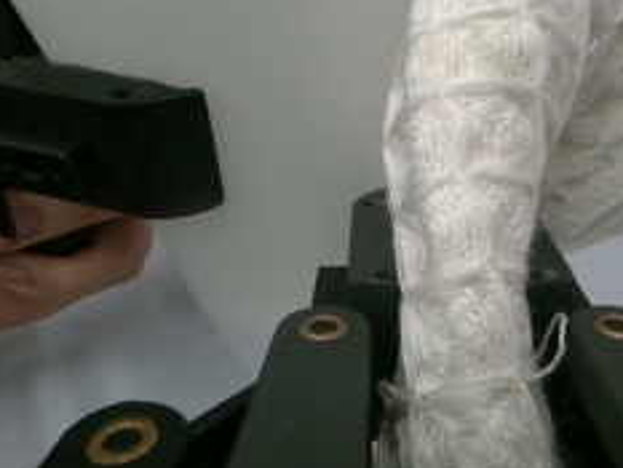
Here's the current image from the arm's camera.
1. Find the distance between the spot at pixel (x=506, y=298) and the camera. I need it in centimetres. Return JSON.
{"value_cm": 6.6}
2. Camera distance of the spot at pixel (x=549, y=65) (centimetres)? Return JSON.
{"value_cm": 7.1}
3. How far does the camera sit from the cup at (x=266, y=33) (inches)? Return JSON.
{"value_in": 4.5}
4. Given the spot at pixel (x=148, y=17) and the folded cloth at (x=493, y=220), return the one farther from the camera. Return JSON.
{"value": "spot at pixel (x=148, y=17)"}
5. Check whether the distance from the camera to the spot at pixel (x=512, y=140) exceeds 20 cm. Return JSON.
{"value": false}
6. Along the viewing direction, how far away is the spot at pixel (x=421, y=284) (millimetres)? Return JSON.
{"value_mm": 71}
